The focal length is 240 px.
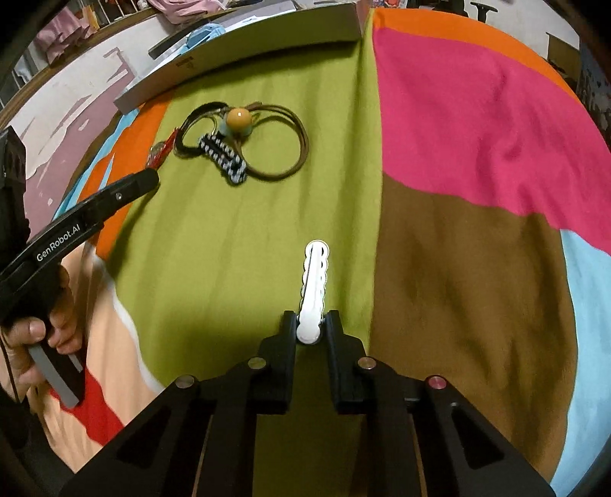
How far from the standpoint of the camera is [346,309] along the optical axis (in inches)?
4.15

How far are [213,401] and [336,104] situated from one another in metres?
0.168

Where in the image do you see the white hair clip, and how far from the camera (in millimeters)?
(314, 285), 110 millimeters

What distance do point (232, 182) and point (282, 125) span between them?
5.0cm

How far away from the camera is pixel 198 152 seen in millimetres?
143

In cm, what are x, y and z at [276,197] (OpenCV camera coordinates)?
(-1.7, -3.4, 12.7)

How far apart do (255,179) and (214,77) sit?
0.468 feet

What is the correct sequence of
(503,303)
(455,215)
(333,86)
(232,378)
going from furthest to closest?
1. (333,86)
2. (455,215)
3. (503,303)
4. (232,378)

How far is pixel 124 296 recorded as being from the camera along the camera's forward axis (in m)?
0.125

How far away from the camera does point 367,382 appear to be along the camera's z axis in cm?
6.7

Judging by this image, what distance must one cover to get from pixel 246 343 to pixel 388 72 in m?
0.192

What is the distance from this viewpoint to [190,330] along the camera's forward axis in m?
0.108

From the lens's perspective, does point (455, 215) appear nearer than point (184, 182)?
Yes

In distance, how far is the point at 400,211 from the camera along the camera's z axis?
0.378 ft

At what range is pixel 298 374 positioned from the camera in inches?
3.83

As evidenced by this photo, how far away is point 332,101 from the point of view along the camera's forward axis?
0.129m

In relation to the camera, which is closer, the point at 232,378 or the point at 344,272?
the point at 232,378

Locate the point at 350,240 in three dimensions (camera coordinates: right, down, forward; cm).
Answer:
(2.1, -0.8, 11.3)
